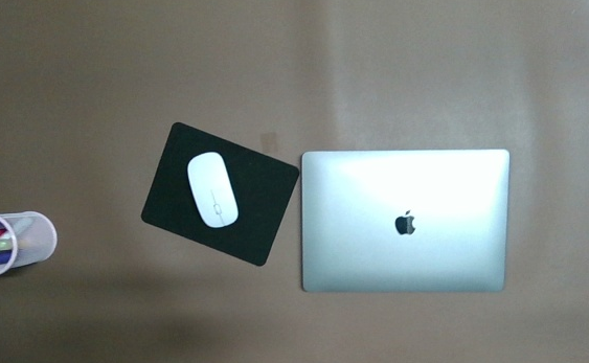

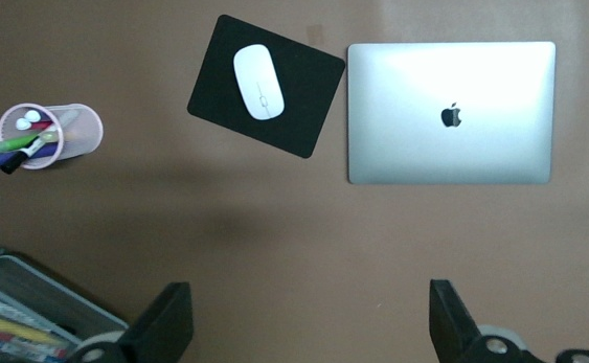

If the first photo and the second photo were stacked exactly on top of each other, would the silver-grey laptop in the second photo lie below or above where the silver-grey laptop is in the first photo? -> Above.
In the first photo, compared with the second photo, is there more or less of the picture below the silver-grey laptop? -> Less.
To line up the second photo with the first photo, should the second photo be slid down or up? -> Down.
